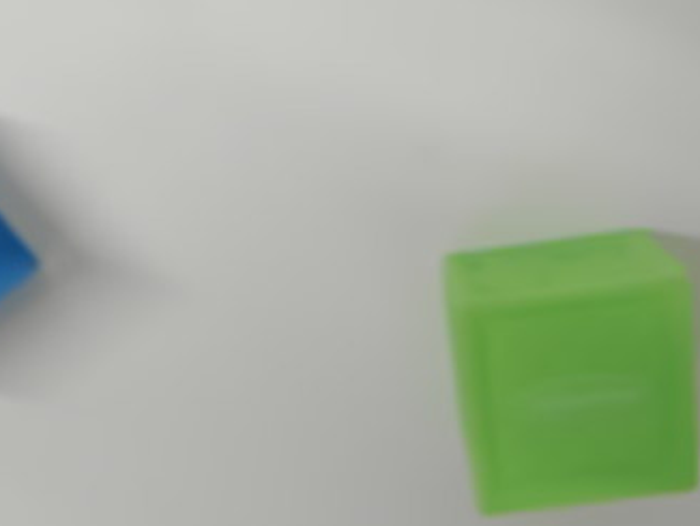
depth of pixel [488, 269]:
274 mm.
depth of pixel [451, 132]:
290 mm.
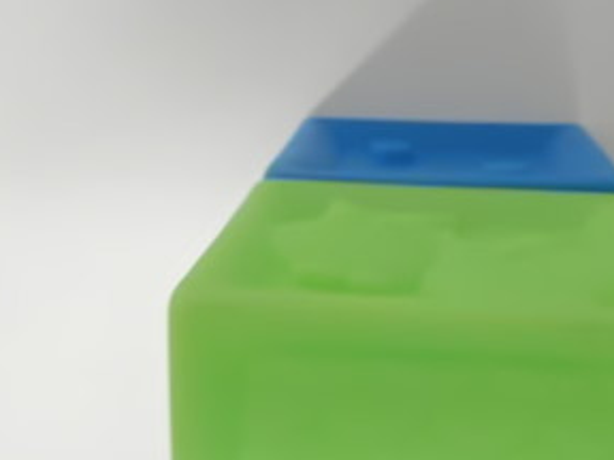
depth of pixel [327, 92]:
206 mm.
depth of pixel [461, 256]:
123 mm.
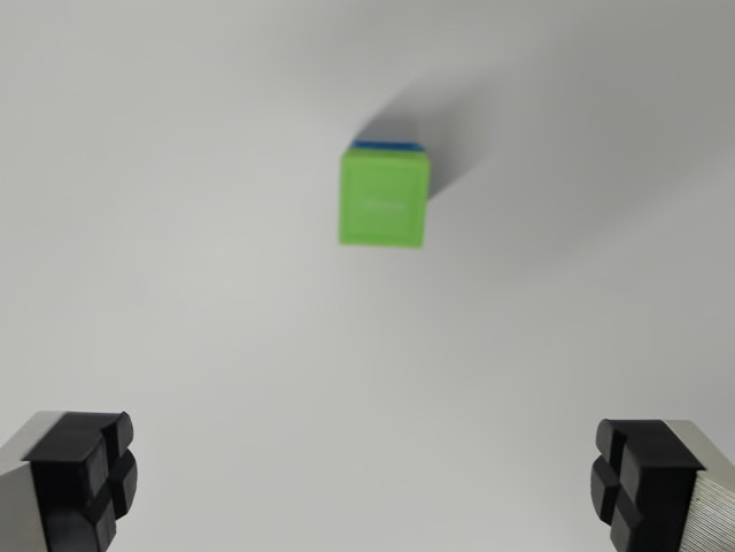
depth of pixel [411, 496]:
548 mm.
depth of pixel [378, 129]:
447 mm.
